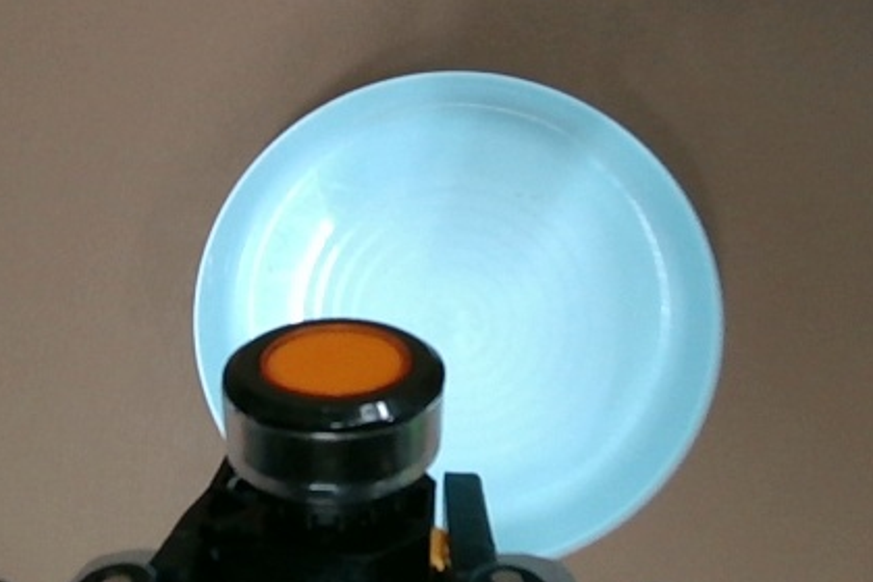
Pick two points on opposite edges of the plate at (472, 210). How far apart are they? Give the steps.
Physical size ≈ 18.1 cm
Edge pixels: (235, 187), (709, 401)
Apparent size = √((709 − 235)² + (401 − 187)²) = 520 px
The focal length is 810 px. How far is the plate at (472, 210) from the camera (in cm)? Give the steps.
Distance from the camera = focal length × physical size ÷ apparent size = 810 × 18.1 ÷ 520 = 28.2 cm
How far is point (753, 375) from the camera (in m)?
0.298
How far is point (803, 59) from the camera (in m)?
0.274
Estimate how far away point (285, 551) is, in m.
0.124
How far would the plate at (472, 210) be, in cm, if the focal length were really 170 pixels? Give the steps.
Distance from the camera = focal length × physical size ÷ apparent size = 170 × 18.1 ÷ 520 = 5.9 cm
